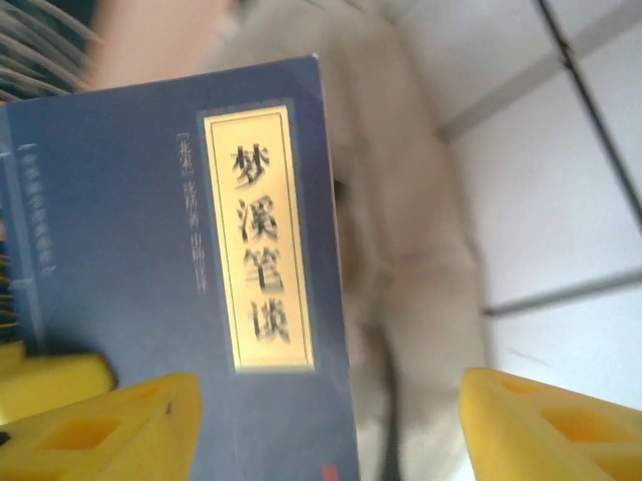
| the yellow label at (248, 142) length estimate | 92mm. |
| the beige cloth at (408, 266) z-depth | 238mm. |
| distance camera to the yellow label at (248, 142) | 138mm. |
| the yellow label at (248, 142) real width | 29mm. |
